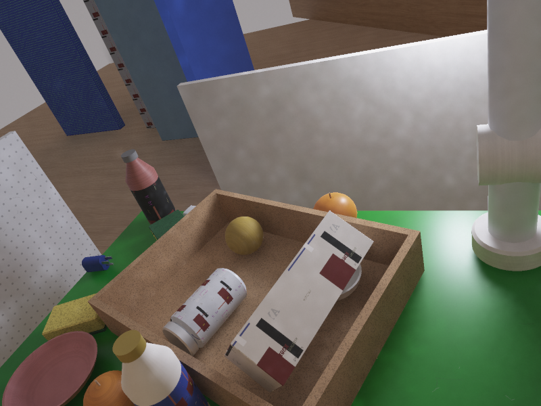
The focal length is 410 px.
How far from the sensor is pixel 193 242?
30.04 inches

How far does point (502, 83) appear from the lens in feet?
1.475

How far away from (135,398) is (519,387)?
1.305ft

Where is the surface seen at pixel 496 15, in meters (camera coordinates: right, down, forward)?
(0.235, -0.195, 0.430)

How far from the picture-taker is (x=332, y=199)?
2.213ft

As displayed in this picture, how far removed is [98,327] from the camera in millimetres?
671

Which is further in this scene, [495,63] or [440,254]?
[440,254]

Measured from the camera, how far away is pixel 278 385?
0.433 meters

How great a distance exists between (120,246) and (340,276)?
1.801 feet

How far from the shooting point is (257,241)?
2.292ft

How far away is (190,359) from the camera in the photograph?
48.9 centimetres

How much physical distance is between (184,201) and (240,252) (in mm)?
1565

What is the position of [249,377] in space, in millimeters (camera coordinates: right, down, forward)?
(-27, 224, 530)

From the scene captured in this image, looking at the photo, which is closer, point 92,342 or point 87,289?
point 92,342

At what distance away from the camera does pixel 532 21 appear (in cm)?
41.4

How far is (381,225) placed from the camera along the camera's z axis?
22.88 inches

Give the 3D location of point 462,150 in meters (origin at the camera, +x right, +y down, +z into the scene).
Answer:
(0.437, -0.119, 0.942)

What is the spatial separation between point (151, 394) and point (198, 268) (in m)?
0.325

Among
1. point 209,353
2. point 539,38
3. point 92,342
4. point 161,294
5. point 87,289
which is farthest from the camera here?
point 87,289

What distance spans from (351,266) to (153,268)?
36.0 cm

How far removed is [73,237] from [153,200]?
40.3 centimetres

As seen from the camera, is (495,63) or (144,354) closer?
(144,354)

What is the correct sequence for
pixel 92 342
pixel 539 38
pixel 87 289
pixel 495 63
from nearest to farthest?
pixel 539 38, pixel 495 63, pixel 92 342, pixel 87 289
